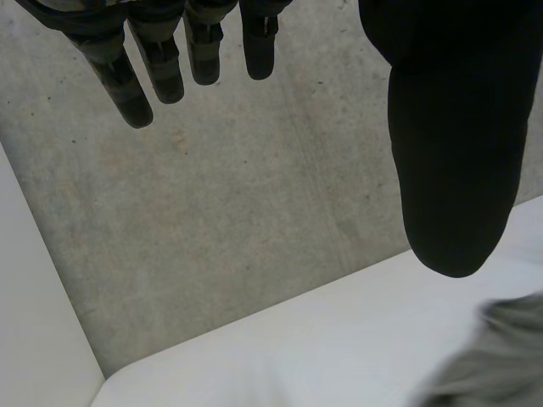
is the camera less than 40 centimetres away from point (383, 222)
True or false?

false

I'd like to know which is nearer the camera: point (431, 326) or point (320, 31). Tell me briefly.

Looks like point (431, 326).

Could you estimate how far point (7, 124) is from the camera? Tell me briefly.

Around 63.6 centimetres.

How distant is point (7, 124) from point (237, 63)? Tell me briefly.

46.3 centimetres or so.

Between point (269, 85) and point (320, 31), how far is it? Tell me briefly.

Just about 16.2 centimetres.

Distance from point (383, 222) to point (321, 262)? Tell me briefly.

16.9 centimetres or so.

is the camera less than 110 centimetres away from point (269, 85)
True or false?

true

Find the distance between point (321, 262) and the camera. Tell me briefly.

Close to 74.9 centimetres.

